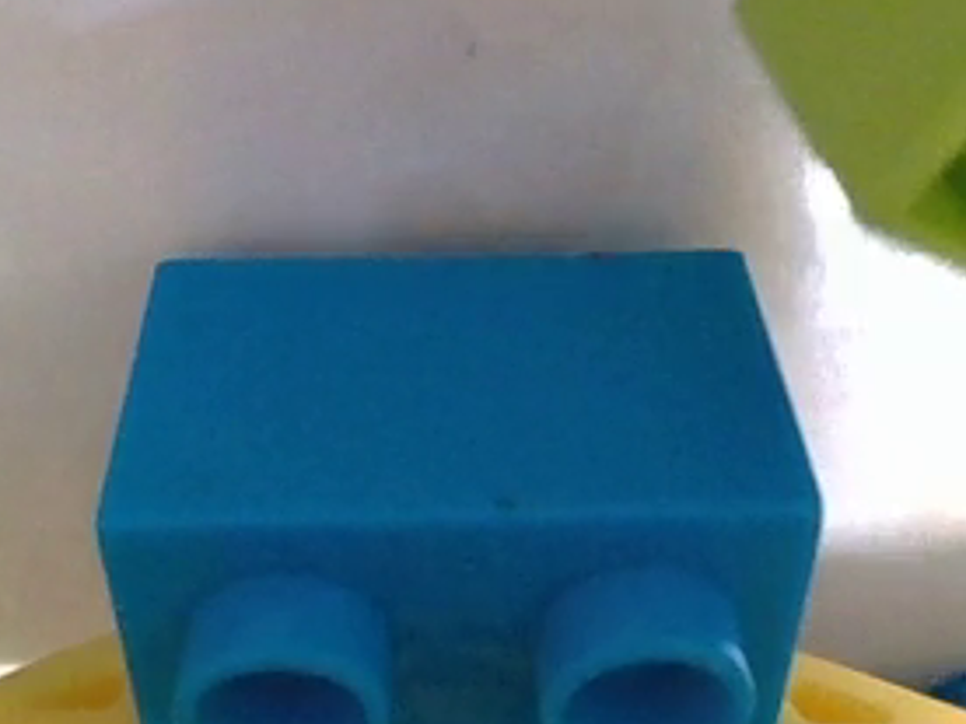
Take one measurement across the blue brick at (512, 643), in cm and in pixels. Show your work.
Actual span ~ 3.1 cm
Opposite edges: (124, 643), (792, 643)
Span in the image = 792 - 124 = 668 px
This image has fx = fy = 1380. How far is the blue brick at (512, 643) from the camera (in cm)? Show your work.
Depth = focal length * actual span / span in the image = 1380 * 3.1 / 668 = 6.4 cm
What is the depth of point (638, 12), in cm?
7.2
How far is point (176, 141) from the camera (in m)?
0.074
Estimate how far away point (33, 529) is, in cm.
8.9
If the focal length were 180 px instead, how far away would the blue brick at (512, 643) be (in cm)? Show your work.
Depth = focal length * actual span / span in the image = 180 * 3.1 / 668 = 0.8 cm
